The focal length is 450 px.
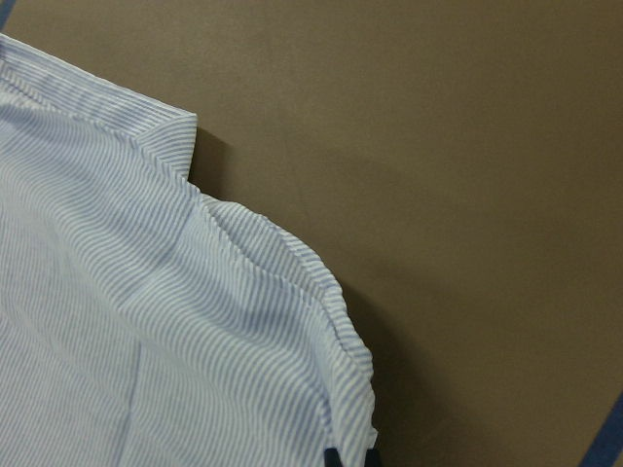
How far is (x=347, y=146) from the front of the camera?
0.704 ft

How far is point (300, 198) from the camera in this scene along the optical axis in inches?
8.60

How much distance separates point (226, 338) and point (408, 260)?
8.7cm

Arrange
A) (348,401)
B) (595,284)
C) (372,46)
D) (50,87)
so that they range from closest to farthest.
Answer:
1. (348,401)
2. (595,284)
3. (372,46)
4. (50,87)

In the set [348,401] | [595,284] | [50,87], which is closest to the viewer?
[348,401]

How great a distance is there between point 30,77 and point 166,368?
189mm

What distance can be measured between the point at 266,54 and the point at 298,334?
0.464 feet

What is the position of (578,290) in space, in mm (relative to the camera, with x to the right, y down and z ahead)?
(108, 24, 183)

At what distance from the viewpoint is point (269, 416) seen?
180mm

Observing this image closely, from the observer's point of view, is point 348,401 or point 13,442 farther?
point 13,442

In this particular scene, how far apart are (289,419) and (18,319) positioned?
169 mm

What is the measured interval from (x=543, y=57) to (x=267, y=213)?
0.466ft

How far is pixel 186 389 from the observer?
20.2 centimetres

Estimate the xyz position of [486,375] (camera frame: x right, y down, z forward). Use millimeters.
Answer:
(73, 60, 189)

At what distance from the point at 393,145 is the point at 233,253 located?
0.088 m

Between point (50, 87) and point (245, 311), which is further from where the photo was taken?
point (50, 87)

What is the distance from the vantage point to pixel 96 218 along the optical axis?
230 mm

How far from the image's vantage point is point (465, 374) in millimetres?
191

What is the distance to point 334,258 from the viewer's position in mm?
211

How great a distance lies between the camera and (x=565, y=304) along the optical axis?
18.4 centimetres

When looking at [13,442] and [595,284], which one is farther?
[13,442]

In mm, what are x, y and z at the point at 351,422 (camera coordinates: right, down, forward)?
(13, 62, 145)

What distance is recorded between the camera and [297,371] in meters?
0.181
